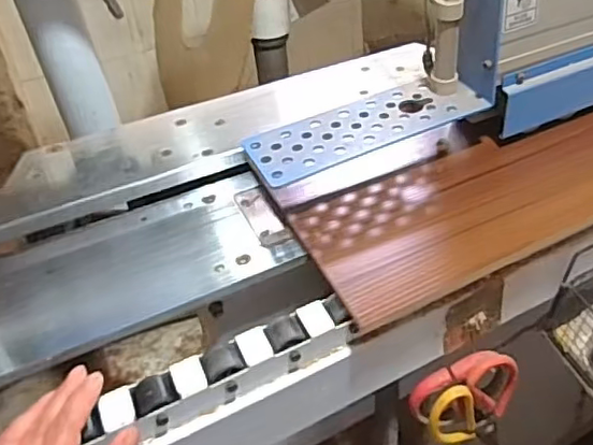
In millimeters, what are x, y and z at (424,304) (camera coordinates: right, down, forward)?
(108, 68, 536)

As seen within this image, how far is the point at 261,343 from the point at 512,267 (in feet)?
0.76

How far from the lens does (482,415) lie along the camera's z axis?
2.186ft

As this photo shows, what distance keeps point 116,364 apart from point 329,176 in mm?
1183

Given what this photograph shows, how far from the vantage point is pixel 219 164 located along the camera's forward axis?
2.203ft

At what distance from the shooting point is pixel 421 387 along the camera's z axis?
0.61 metres

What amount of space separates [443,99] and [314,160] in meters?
0.14

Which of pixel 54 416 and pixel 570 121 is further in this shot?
pixel 570 121

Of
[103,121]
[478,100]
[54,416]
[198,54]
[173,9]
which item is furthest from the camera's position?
[173,9]

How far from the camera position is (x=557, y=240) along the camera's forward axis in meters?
0.57

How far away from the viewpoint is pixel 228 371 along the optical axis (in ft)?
1.62

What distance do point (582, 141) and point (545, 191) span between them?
9.3 centimetres

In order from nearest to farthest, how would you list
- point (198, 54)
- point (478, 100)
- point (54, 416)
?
point (54, 416) → point (478, 100) → point (198, 54)

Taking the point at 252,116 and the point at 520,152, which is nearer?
the point at 520,152

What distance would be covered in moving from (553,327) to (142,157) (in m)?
0.44

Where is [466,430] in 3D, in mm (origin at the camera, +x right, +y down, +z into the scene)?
(169, 204, 641)

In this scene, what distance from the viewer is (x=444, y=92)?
1.996 ft

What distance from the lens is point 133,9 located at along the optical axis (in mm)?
2235

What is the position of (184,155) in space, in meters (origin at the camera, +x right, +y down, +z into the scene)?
(-0.109, -0.068, 0.654)

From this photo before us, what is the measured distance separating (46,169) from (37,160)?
2.5 centimetres

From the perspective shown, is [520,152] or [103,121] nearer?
[520,152]

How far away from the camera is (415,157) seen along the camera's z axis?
26.17 inches

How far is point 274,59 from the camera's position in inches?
46.80
